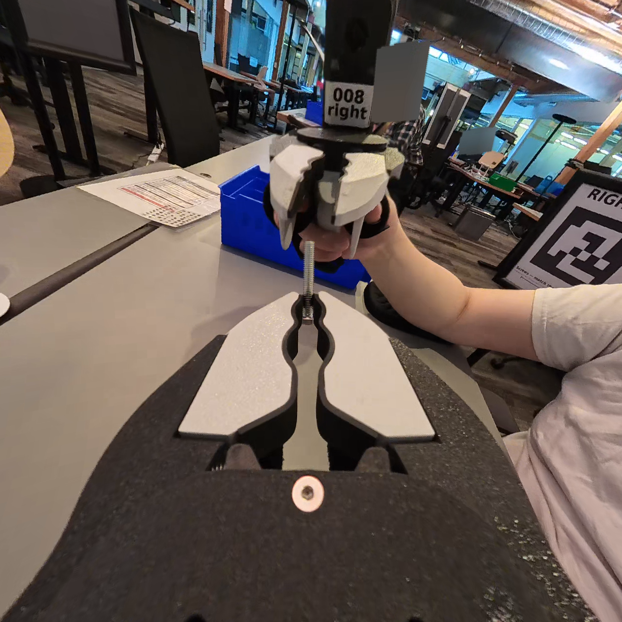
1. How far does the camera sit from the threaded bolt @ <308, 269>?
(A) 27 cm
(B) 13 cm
B
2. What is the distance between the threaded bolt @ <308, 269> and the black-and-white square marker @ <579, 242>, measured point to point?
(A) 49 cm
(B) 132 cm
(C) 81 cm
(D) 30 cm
C
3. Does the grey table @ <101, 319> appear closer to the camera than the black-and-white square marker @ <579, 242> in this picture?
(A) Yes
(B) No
A
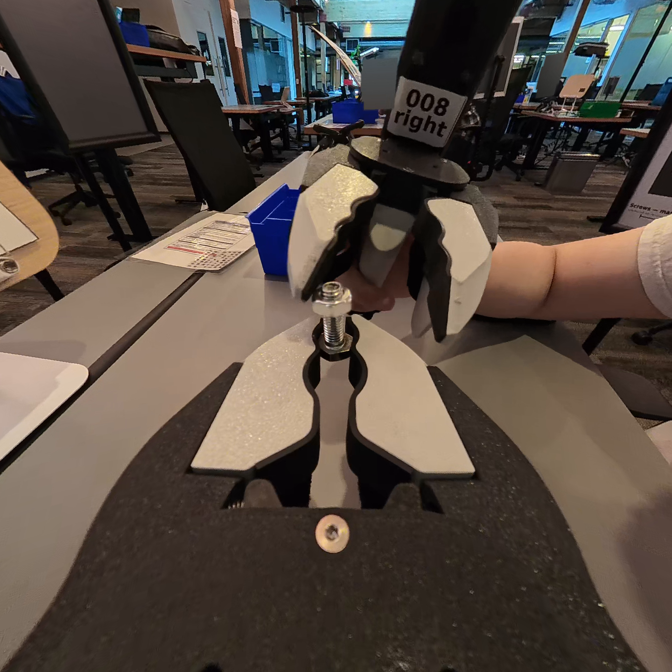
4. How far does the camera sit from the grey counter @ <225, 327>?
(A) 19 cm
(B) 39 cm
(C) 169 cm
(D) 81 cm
B
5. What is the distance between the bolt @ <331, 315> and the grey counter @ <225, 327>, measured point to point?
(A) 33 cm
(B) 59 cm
A
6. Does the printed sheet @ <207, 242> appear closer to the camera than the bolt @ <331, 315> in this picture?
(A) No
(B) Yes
A
